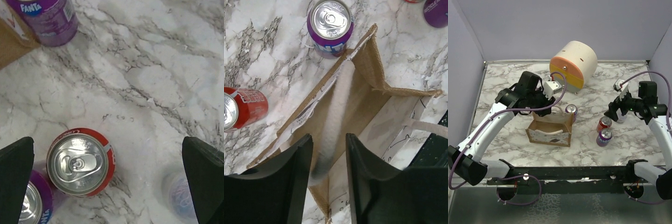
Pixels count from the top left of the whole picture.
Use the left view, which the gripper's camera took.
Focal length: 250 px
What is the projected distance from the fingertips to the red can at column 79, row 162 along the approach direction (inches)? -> I'd say 1.0 in.
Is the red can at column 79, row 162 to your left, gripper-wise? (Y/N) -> Y
